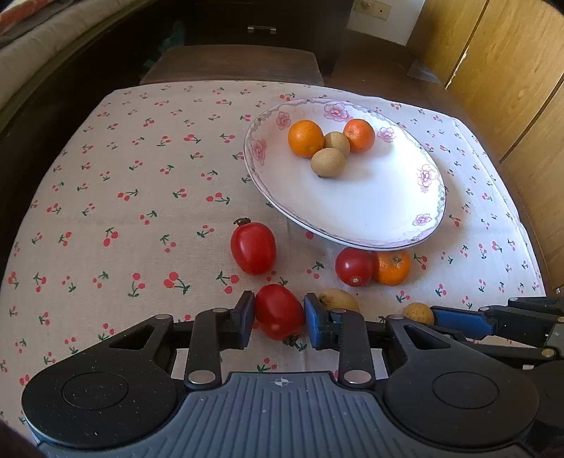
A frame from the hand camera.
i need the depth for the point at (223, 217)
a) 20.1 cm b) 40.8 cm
a) 20.1 cm

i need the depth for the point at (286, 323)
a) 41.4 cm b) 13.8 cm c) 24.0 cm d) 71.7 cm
b) 13.8 cm

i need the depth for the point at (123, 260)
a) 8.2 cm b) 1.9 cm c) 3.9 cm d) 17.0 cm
d) 17.0 cm

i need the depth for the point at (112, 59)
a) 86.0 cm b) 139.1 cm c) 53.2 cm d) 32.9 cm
d) 32.9 cm

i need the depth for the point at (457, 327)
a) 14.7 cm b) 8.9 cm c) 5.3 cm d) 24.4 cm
a) 14.7 cm

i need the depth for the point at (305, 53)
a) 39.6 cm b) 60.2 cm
a) 39.6 cm

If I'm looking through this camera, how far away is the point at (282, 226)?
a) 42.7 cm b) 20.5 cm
b) 20.5 cm

